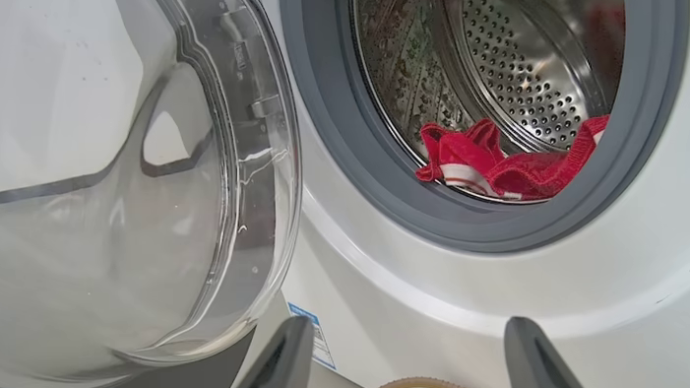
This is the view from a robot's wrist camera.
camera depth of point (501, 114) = 80.8cm
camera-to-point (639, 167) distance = 30.9cm
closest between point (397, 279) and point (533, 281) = Point (533, 281)
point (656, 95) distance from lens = 28.5cm
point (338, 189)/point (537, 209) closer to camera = Point (537, 209)
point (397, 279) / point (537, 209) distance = 20.5cm
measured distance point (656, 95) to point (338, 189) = 33.3cm
